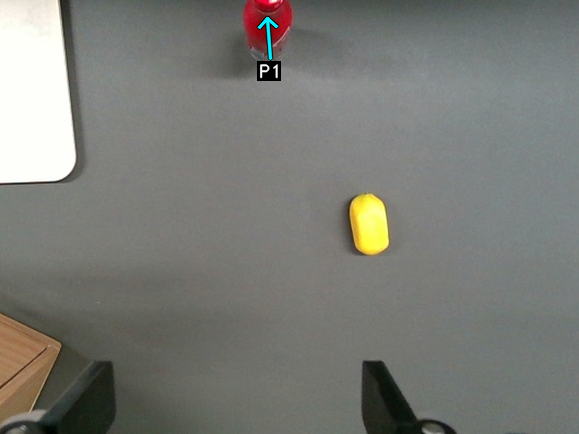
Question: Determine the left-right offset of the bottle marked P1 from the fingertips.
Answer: Right by 15 mm

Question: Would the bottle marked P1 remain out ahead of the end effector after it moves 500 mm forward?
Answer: No

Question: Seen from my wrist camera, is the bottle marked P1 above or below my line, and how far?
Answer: Up by 216 mm

